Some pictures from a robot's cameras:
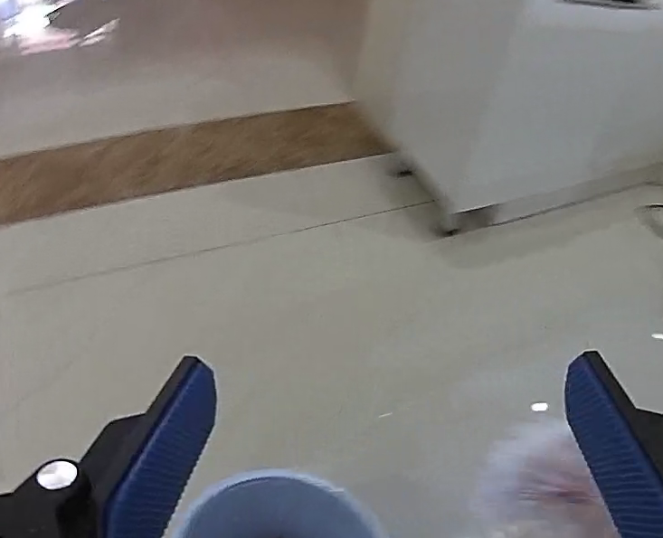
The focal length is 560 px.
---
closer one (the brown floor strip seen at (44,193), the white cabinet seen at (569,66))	the white cabinet
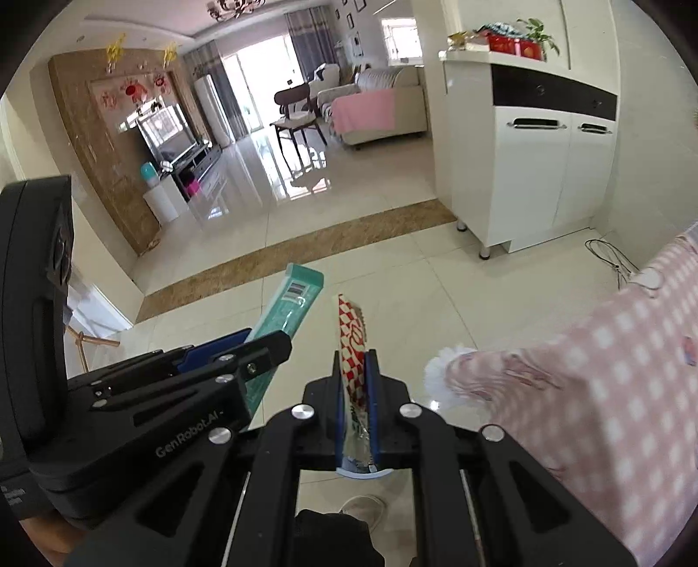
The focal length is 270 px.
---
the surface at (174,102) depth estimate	2837 mm
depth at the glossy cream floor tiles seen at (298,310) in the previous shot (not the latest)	1082 mm
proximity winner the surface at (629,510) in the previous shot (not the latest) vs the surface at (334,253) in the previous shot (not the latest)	the surface at (629,510) in the previous shot (not the latest)
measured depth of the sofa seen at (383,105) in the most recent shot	1954 mm
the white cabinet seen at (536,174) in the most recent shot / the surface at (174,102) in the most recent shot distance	4940 mm
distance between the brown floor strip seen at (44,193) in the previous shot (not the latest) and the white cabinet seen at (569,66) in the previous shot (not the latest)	1197 mm
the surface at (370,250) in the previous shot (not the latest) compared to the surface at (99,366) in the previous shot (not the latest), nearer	the surface at (99,366) in the previous shot (not the latest)
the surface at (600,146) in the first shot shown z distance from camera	1273 mm
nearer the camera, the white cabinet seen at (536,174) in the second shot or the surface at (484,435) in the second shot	the surface at (484,435) in the second shot
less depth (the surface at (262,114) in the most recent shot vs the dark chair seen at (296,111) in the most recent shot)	the dark chair seen at (296,111) in the most recent shot
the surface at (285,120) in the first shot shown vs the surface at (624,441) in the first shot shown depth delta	1432 mm
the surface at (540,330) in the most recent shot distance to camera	814 mm
